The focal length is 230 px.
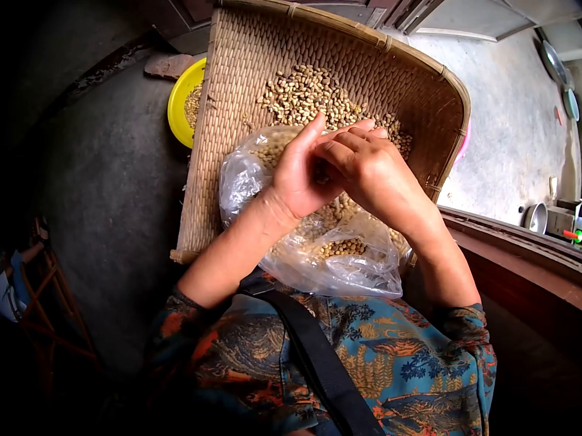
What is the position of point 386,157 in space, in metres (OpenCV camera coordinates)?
(0.087, -0.056, 0.187)

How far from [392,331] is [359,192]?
14.0cm

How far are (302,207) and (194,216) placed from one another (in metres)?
0.212

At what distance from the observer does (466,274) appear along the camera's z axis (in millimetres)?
227

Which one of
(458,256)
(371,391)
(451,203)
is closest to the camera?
(371,391)

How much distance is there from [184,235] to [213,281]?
13.8cm

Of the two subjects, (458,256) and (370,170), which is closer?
(370,170)

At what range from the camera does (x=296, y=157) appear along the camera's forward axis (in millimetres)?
239

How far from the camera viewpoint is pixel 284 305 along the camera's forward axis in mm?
214

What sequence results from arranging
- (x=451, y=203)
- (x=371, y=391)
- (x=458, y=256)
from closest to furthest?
(x=371, y=391)
(x=458, y=256)
(x=451, y=203)

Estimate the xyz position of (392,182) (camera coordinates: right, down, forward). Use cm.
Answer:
(9.3, -3.3, 19.0)

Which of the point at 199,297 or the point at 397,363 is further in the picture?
the point at 199,297

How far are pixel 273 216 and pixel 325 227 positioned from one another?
0.097m

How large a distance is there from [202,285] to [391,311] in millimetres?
229

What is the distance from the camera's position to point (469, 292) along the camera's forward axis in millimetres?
223

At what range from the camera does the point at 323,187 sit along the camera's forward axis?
0.858 feet

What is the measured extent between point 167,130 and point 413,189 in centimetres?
94.1

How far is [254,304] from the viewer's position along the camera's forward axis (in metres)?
0.221

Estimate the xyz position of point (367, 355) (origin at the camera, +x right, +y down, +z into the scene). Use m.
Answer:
(0.069, 0.131, 0.174)

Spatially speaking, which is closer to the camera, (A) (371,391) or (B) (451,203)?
(A) (371,391)

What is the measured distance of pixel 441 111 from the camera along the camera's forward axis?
10.68 inches

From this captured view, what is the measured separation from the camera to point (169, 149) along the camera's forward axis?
818mm

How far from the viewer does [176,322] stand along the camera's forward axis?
0.229 meters
